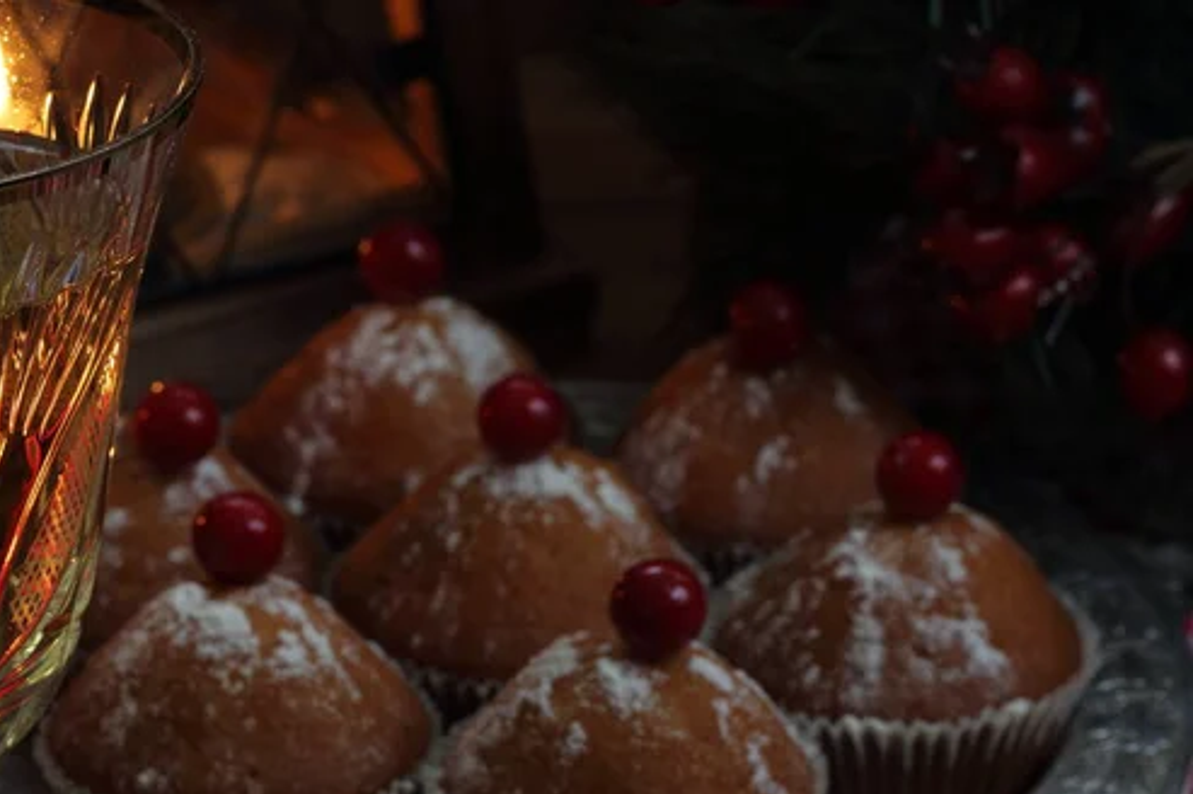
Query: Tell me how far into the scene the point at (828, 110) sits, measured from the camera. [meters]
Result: I'd estimate 0.760 meters.
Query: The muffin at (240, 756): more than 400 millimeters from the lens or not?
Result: yep
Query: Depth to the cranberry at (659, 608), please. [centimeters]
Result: Maybe 67.0 centimeters.
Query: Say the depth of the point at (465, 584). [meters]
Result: 0.734 meters, roughly.
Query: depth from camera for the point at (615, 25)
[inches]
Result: It's 30.4 inches away.
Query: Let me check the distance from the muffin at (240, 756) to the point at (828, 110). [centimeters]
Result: The distance is about 18.2 centimeters.
